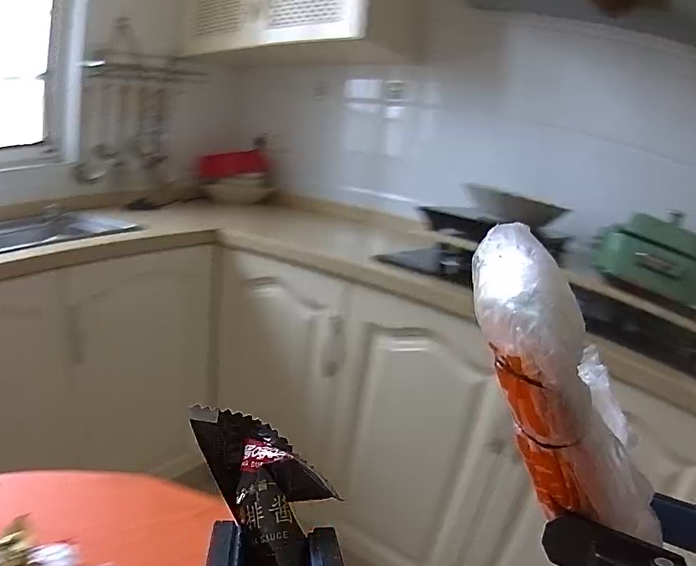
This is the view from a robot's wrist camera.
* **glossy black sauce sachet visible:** yes
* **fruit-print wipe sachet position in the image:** no fruit-print wipe sachet in view
